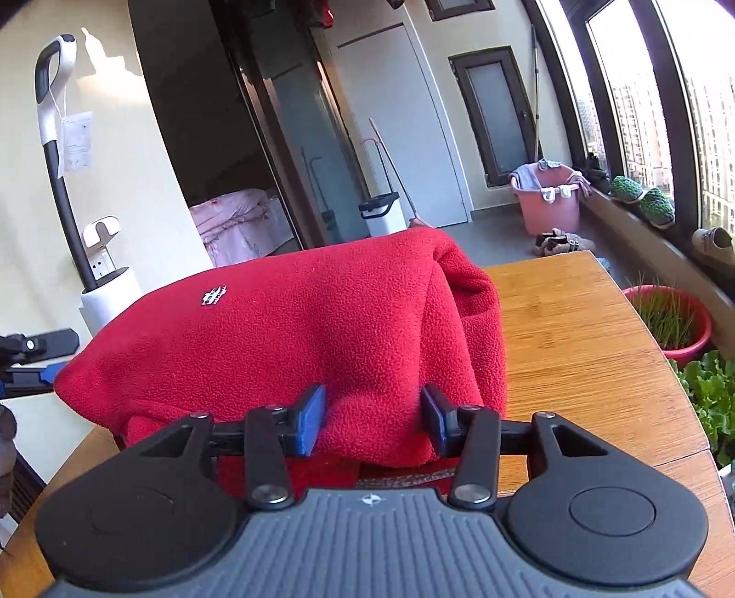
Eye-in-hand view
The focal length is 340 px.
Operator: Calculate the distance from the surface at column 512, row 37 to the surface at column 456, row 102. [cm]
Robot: 64.7 centimeters
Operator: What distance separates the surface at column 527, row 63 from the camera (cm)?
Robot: 161.3 centimeters
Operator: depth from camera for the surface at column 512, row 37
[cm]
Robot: 154.5 centimeters
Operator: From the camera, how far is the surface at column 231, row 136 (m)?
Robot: 1.753 meters
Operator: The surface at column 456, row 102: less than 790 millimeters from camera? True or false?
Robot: false
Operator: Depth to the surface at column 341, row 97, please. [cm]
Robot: 206.8 centimeters
